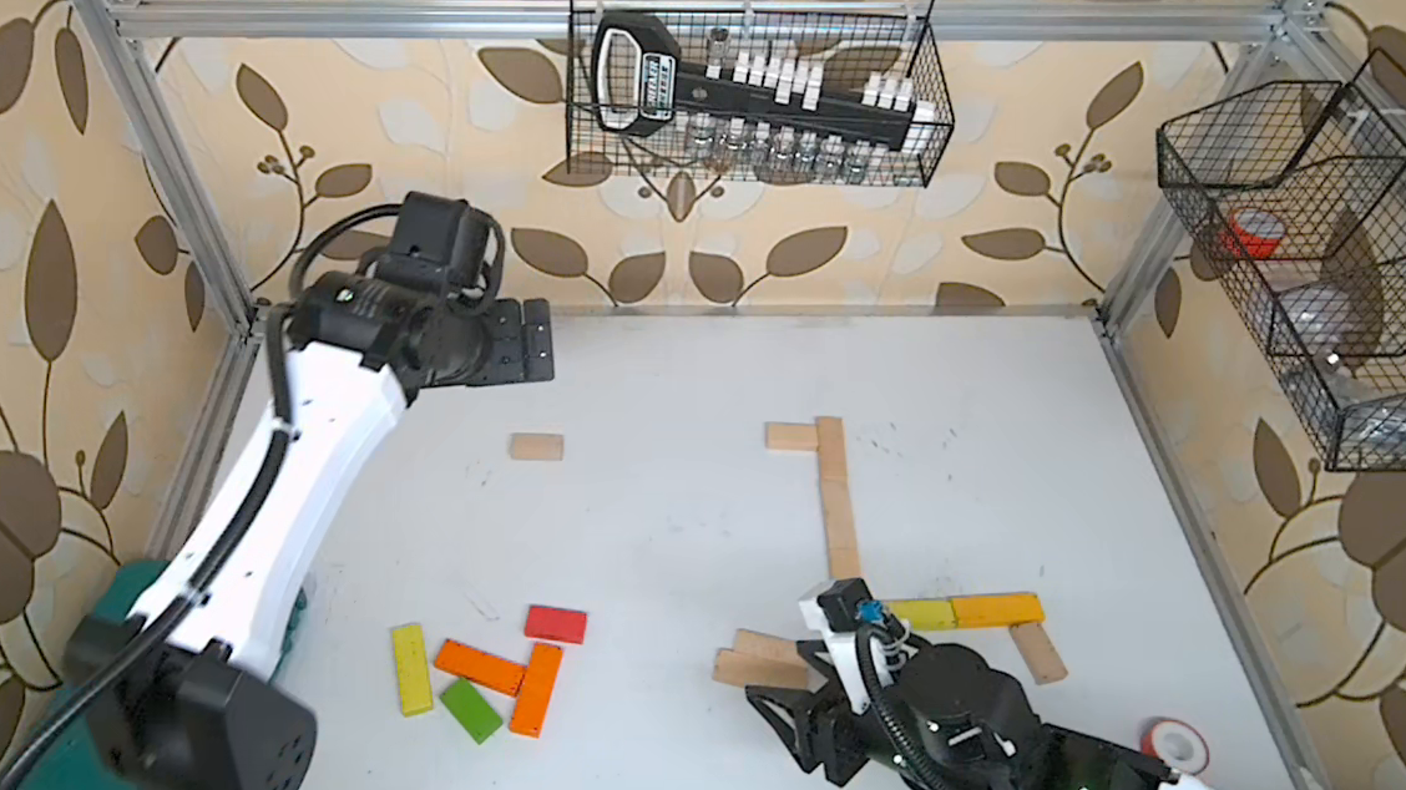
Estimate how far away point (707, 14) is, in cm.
91.5
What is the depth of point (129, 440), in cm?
100.9
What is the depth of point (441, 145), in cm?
106.5
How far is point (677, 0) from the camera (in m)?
0.939
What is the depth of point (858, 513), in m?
1.039
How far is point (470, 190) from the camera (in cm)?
112.1
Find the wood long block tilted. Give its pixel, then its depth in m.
(833, 464), 1.072 m
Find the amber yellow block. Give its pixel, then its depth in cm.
(981, 609), 93.7 cm
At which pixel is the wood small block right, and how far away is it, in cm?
(782, 437), 108.9 cm
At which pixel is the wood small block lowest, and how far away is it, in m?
(1035, 644), 0.925 m
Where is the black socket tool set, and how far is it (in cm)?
(641, 81), 87.4 cm
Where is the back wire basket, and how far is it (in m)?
(900, 41), 0.934 m
